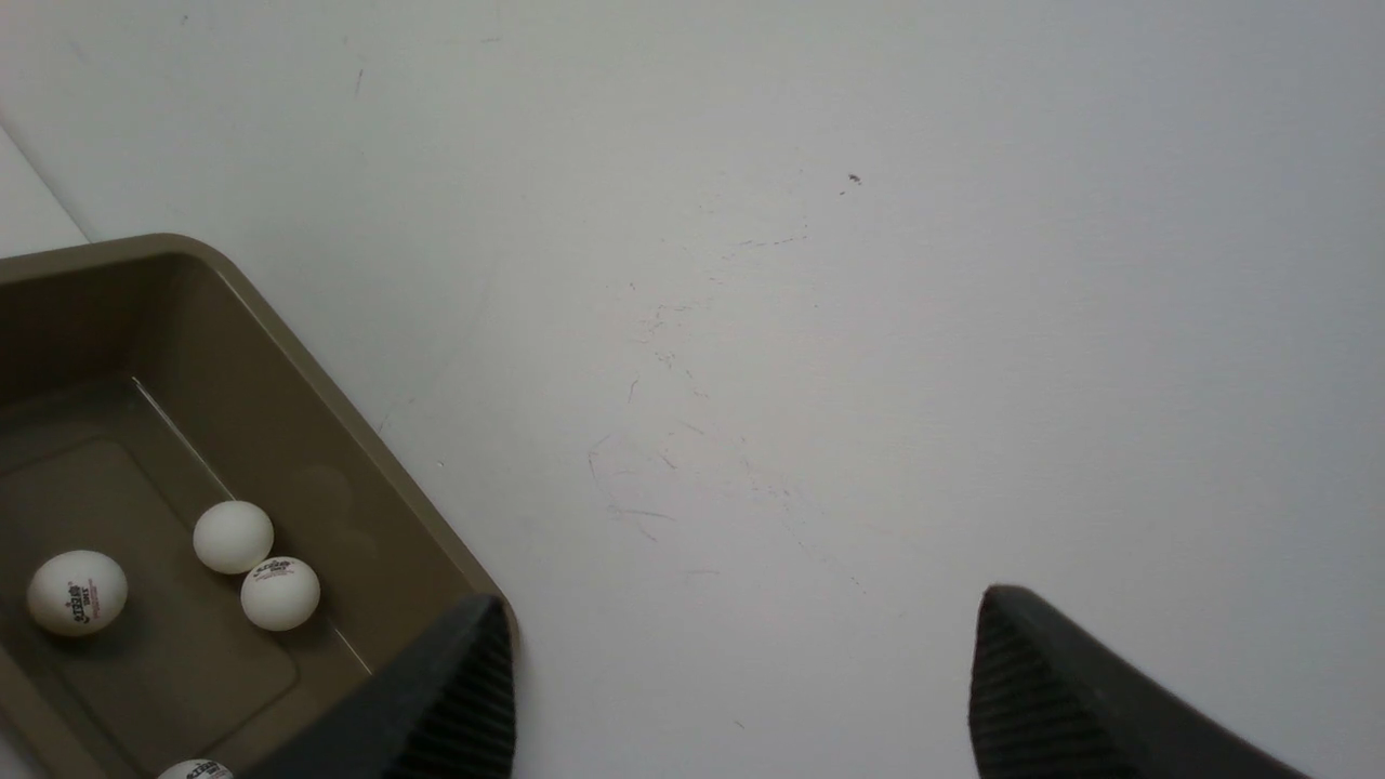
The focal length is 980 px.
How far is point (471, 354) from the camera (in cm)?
52.8
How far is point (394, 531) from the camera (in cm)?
55.5
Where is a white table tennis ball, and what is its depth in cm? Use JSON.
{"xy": [79, 588], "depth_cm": 45.6}
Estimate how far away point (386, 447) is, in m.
0.56
